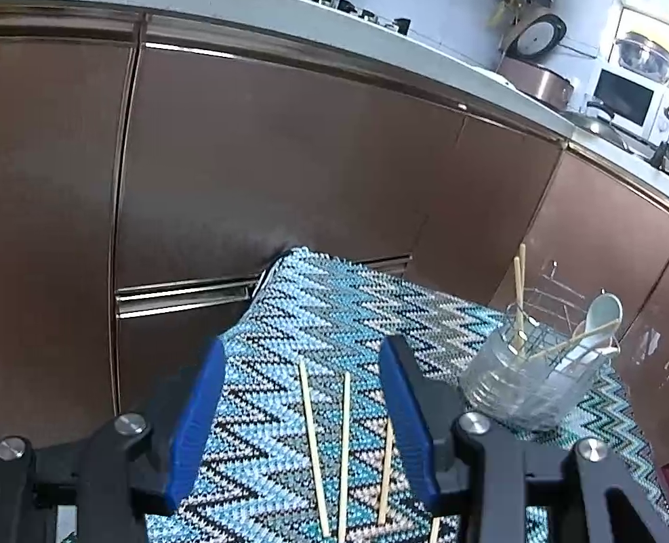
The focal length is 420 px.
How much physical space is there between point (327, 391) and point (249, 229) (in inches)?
9.79

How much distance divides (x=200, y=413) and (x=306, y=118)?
0.457 m

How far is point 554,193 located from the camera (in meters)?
1.128

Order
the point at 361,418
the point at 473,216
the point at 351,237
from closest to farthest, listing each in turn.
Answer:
the point at 361,418 < the point at 351,237 < the point at 473,216

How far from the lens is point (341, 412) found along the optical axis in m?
0.388

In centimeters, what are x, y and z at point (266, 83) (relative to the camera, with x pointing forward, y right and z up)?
(42.8, -7.5, 21.0)

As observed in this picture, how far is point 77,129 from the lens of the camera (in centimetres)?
32.7

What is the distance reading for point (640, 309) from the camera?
3.141ft

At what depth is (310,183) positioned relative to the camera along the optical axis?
0.561m

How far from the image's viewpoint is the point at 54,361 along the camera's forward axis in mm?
461

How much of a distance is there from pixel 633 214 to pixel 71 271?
1.275m

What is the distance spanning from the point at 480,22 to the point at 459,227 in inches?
40.26

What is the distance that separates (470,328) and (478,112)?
15.91 inches

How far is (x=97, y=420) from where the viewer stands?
1.882ft

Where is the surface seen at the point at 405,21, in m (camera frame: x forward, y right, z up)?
(0.753, 0.160, 0.520)

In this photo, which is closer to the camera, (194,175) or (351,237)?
(194,175)

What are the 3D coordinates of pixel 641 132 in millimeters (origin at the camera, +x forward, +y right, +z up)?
(1238, 1222, 504)

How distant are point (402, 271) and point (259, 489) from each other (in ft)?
2.049

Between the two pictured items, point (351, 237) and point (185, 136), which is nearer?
point (185, 136)

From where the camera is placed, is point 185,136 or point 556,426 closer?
point 185,136

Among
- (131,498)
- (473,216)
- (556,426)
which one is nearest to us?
(131,498)

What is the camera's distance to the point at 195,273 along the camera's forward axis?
1.748ft

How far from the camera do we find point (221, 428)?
1.078ft
